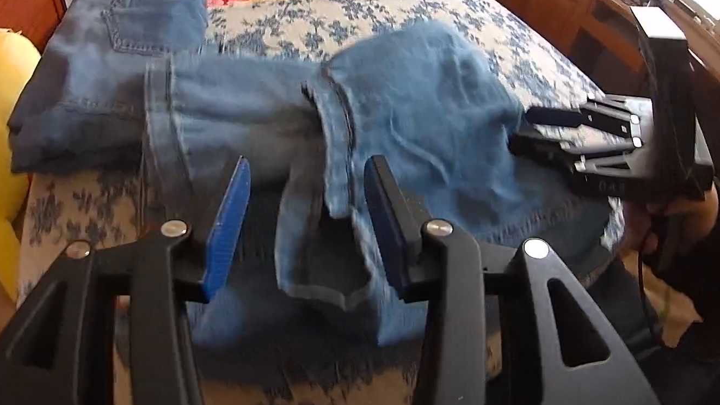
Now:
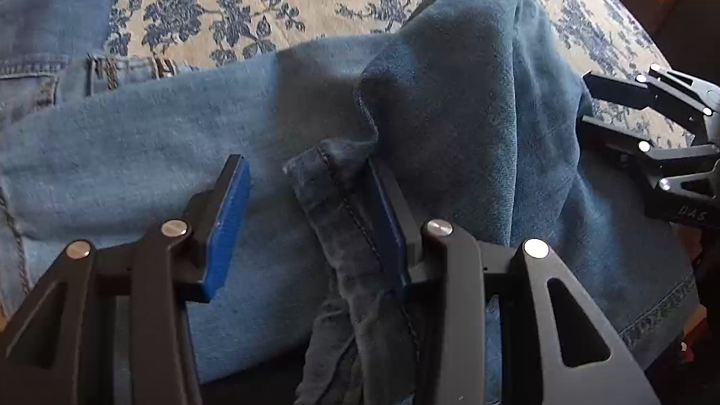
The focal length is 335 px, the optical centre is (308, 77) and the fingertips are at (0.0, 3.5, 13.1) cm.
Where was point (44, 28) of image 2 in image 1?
[167, 29]
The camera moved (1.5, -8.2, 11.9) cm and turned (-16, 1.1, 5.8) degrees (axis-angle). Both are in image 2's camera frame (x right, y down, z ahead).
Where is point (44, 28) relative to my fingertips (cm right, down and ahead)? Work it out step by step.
In image 1: (167, 29)
Lens distortion: too large to triangulate
Depth by eye ≈ 16.2 cm
Right of the camera ≈ -16.7 cm
Down from the camera ≈ -3.2 cm
From the fingertips = (right, down, depth) - fingertips = (-16.7, -3.2, 16.2) - (0.0, 3.5, 13.1) = (-16.7, -6.7, 3.1) cm
Between the fingers? no
